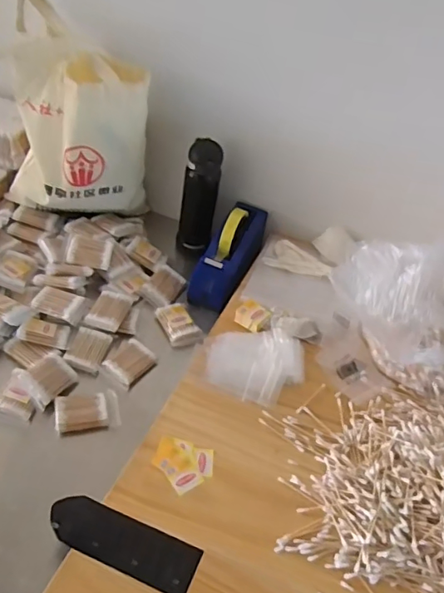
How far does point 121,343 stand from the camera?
33.35 inches

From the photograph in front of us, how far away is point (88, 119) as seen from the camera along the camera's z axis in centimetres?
84.9

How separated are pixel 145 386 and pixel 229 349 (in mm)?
144

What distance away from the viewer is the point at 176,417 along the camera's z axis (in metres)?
0.685

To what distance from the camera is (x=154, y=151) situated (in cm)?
105.5

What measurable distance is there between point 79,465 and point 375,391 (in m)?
0.438

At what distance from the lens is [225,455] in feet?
2.171

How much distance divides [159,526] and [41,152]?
668 millimetres

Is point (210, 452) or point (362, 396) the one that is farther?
point (362, 396)

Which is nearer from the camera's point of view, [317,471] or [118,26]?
[317,471]

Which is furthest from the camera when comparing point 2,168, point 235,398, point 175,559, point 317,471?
point 2,168

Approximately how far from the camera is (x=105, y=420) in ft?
2.354

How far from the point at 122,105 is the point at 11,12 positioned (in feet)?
0.839

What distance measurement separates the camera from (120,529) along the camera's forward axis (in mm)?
573

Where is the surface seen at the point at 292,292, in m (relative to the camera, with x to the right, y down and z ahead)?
(0.117, -0.004, 0.891)

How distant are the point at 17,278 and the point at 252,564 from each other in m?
0.605

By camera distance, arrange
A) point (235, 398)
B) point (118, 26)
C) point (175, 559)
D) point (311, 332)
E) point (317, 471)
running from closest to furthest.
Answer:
1. point (175, 559)
2. point (317, 471)
3. point (235, 398)
4. point (311, 332)
5. point (118, 26)

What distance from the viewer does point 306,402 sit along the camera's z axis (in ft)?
2.436

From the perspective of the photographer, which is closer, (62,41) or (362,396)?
(362,396)

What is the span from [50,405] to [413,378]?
523mm

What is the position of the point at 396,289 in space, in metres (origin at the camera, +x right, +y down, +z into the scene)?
(0.203, -0.005, 0.633)

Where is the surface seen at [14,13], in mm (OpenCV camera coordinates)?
(-354, -476, 897)

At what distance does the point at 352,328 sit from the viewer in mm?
835
